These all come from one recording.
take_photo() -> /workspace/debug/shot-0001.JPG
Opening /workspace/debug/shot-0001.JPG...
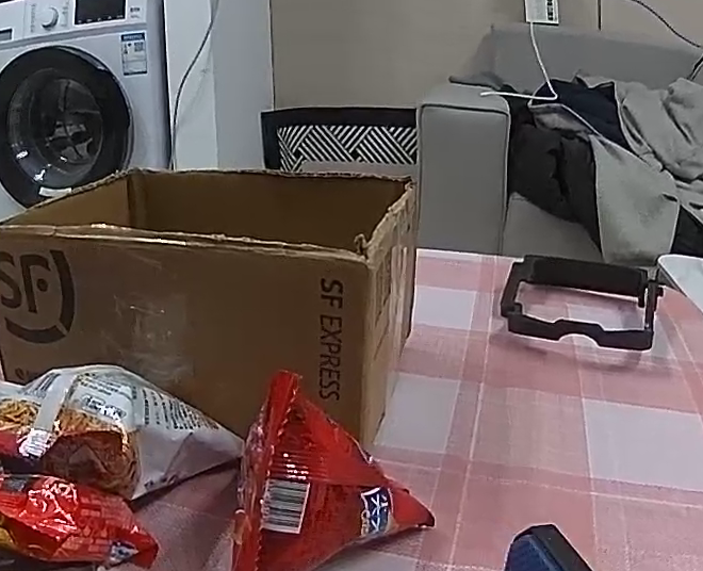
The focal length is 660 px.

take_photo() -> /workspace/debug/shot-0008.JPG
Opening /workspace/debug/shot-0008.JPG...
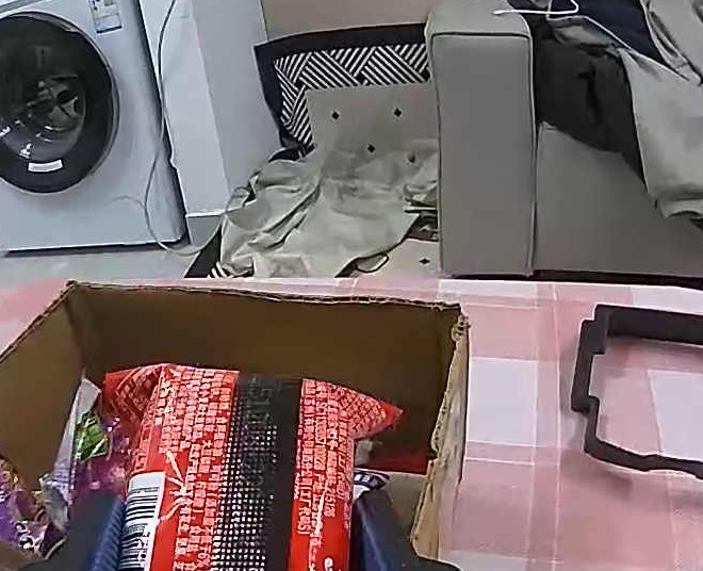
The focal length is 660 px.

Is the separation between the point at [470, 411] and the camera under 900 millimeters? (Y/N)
Y

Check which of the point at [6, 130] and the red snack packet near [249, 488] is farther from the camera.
point at [6, 130]

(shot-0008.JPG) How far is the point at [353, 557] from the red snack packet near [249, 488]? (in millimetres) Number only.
22

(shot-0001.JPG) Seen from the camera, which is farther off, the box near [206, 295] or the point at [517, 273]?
point at [517, 273]

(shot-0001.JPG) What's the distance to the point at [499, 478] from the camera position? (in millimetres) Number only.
276

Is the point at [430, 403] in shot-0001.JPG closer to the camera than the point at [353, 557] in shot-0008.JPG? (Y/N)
N

